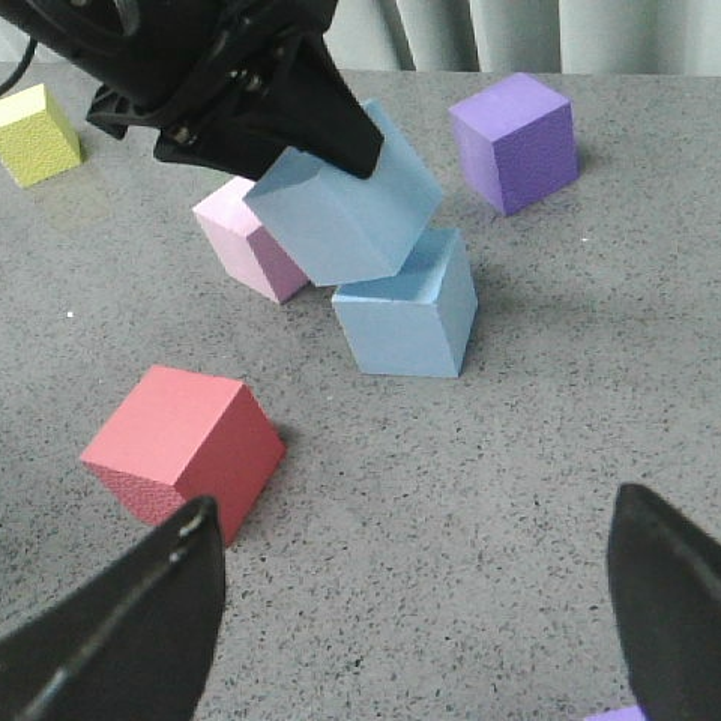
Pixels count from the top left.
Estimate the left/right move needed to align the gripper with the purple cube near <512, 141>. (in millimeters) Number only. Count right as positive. +57
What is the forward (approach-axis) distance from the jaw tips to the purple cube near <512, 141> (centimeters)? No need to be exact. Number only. 39
